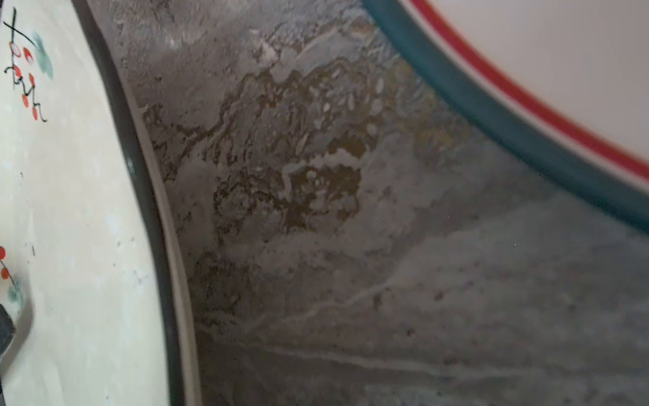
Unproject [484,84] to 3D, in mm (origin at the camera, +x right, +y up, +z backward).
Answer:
(23, 17, -80)

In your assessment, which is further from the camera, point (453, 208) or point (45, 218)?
point (45, 218)

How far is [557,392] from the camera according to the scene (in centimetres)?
9.9

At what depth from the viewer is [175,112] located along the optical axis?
0.154 metres

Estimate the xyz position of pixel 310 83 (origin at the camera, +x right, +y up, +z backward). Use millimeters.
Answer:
(-5, 29, -123)

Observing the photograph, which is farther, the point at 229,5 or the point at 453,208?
the point at 229,5

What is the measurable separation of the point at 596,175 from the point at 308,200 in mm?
65

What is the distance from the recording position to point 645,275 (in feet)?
0.301

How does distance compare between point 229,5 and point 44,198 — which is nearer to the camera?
point 229,5

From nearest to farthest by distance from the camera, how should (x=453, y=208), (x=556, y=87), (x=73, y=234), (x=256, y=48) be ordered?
(x=556, y=87), (x=453, y=208), (x=256, y=48), (x=73, y=234)

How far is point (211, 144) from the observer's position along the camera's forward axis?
0.145m

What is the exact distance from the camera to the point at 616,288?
0.308 feet

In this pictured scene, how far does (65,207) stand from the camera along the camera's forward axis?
161mm

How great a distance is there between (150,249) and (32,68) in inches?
4.59

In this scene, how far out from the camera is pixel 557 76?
0.258 feet

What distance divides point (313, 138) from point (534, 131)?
0.187 ft

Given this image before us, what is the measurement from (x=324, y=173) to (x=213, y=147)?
1.65 inches

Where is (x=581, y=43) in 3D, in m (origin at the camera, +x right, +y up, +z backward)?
(0.035, 0.022, -0.080)

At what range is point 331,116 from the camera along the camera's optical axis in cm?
12.0

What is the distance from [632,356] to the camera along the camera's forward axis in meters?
0.093

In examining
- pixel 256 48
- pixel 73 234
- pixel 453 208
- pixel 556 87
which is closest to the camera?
pixel 556 87

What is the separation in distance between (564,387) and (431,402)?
2.5cm

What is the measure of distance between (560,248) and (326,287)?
50 millimetres
